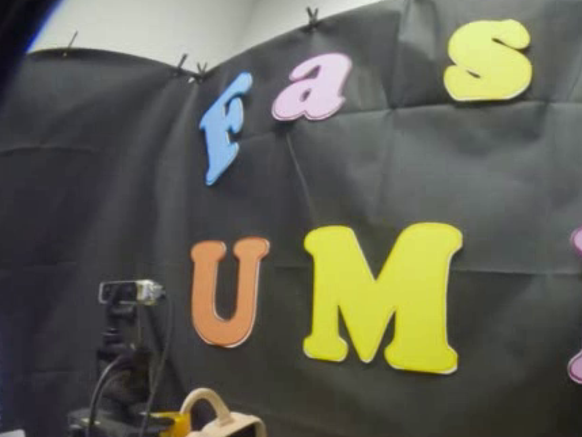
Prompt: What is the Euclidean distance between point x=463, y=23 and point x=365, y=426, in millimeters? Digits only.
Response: 1043

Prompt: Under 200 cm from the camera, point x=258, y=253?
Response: yes

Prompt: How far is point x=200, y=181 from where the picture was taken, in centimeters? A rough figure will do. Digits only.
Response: 133

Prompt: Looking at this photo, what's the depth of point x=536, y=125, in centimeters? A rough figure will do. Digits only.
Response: 76

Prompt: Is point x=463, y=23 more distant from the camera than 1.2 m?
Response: no

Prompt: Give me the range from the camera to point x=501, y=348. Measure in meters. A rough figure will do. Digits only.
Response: 0.68

